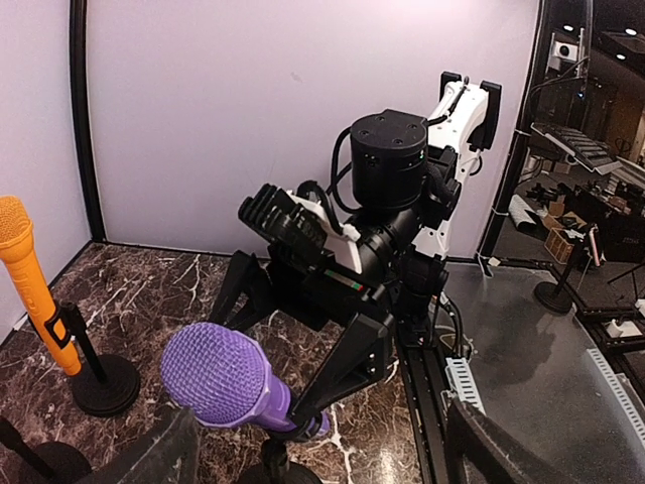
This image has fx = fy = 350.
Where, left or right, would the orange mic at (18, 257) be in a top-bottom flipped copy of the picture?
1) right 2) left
2) left
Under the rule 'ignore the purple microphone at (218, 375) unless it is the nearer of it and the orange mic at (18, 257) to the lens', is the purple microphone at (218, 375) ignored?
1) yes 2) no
2) no
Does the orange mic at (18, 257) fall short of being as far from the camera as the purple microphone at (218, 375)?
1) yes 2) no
2) no
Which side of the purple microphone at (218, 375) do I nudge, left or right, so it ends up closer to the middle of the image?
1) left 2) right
1) left
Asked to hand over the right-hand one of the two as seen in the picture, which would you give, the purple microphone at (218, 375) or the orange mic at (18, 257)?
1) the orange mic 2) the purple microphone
2) the purple microphone
